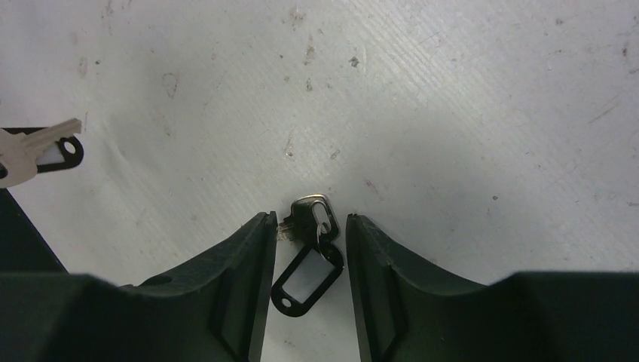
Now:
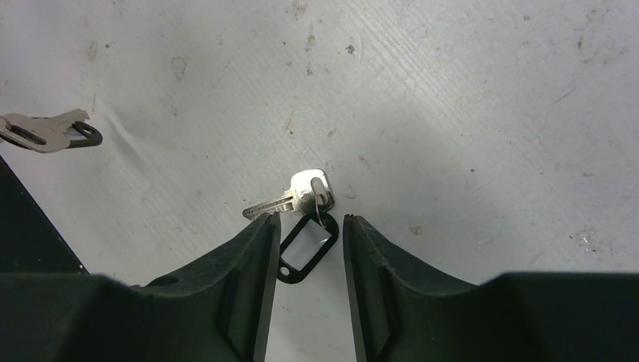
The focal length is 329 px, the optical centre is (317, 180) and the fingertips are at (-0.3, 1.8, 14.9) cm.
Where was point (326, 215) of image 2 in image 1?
[329, 245]
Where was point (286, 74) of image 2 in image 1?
[284, 90]
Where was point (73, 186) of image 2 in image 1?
[68, 208]
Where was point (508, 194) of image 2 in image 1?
[537, 224]
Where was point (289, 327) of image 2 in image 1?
[292, 360]
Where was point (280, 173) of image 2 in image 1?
[280, 197]
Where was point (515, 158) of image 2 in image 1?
[546, 184]
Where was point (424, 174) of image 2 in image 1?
[439, 201]
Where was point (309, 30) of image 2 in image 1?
[308, 41]
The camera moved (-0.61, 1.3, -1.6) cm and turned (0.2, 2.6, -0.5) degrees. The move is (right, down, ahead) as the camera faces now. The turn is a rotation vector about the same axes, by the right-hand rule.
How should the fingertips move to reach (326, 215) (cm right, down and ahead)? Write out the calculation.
Match in image 1: (329, 245)
Lens distortion: small
With the camera's turn undone = (329, 245) rotated by (-0.2, -2.6, 0.5) degrees = (313, 246)
Parallax in y = 246 - 215 = 31 px
Pixels from centre = 246 - 180 = 66 px
Depth = (focal length * move down - pixels from centre * move ahead) / parallax = (329 * 1.3 - 66 * (-1.6)) / 31 = (427.7 - (-105.6)) / 31 = 533.3 / 31 = 17.2 cm
Right of the camera = (x - centre x) * depth / focal length = (326 - 317) * 17.2 / 329 = 0.5 cm
Down from the camera = (y - centre y) * depth / focal length = (215 - 180) * 17.2 / 329 = 1.8 cm
From the fingertips = (right, down, depth) - fingertips = (0.5, 1.8, 17.2) - (-0.3, 1.8, 14.9) = (0.8, 0.0, 2.3) cm
Would closing now pinch that exact spot? maybe
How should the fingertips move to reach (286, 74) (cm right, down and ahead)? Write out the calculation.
Match in image 1: (284, 90)
Lens distortion: small
With the camera's turn undone = (284, 90) rotated by (-0.2, -2.6, 0.5) degrees = (270, 90)
Parallax in x = 270 - 286 = -16 px
Pixels from centre = 270 - 317 = -47 px
Depth = (focal length * move right - pixels from centre * move ahead) / parallax = (329 * (-0.61) - (-47) * (-1.6)) / (-16) = (-200.69 - 75.2) / (-16) = -275.89 / (-16) = 17.2 cm
Right of the camera = (x - centre x) * depth / focal length = (286 - 317) * 17.2 / 329 = -1.6 cm
Down from the camera = (y - centre y) * depth / focal length = (74 - 180) * 17.2 / 329 = -5.5 cm
From the fingertips = (right, down, depth) - fingertips = (-1.6, -5.5, 17.2) - (-0.3, 1.8, 14.9) = (-1.3, -7.3, 2.3) cm
Would closing now pinch that exact spot? no
